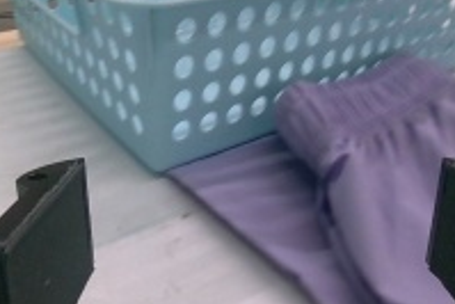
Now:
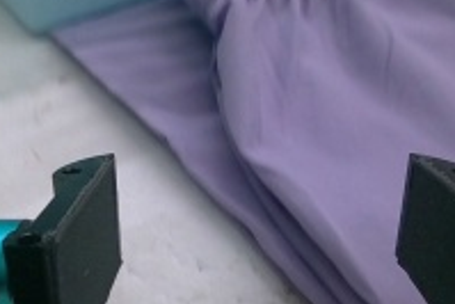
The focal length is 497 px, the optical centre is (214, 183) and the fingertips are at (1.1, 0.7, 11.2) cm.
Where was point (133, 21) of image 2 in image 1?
[241, 163]
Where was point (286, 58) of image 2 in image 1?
[391, 202]
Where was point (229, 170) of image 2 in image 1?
out of view
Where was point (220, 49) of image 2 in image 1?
[335, 192]
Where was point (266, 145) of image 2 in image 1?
[391, 282]
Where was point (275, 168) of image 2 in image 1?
out of view
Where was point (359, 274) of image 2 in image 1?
out of view
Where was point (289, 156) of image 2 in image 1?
[413, 294]
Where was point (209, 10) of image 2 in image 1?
[320, 159]
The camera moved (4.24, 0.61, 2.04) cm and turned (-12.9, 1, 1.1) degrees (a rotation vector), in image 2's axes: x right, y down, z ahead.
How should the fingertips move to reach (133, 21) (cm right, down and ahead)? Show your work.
Match in image 1: (241, 163)
Lens distortion: small
Without the rotation = (241, 163) rotated by (12.9, -1, -1.1) degrees = (232, 48)
Disparity in x = 232 - 133 = 99 px
Pixels from centre = 232 - 214 = 18 px
Depth = (focal length · move right - pixels from centre · move ahead) / disparity = (497 · 4.24 - 18 · 2.04) / 99 = (2107.28 - 36.72) / 99 = 2070.56 / 99 = 20.9 cm
Right of the camera = (x - centre x) · depth / focal length = (133 - 214) · 20.9 / 497 = -3.4 cm
Down from the camera = (y - centre y) · depth / focal length = (21 - 183) · 20.9 / 497 = -6.8 cm
From the fingertips = (right, down, depth) - fingertips = (-3.4, -6.8, 20.9) - (1.1, 0.7, 11.2) = (-4.5, -7.5, 9.7) cm
If I closed now, would that point be between the fingertips? no
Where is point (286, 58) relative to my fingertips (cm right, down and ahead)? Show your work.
Match in image 1: (391, 202)
Lens distortion: small
Without the rotation = (391, 202) rotated by (12.9, -1, -1.1) degrees = (384, 86)
Disparity in x = 384 - 286 = 98 px
Pixels from centre = 384 - 214 = 170 px
Depth = (focal length · move right - pixels from centre · move ahead) / disparity = (497 · 4.24 - 170 · 2.04) / 98 = (2107.28 - 346.8) / 98 = 1760.48 / 98 = 18.0 cm
Right of the camera = (x - centre x) · depth / focal length = (286 - 214) · 18.0 / 497 = 2.6 cm
Down from the camera = (y - centre y) · depth / focal length = (58 - 183) · 18.0 / 497 = -4.5 cm
From the fingertips = (right, down, depth) - fingertips = (2.6, -4.5, 18.0) - (1.1, 0.7, 11.2) = (1.5, -5.2, 6.8) cm
If I closed now, would that point be between the fingertips? no
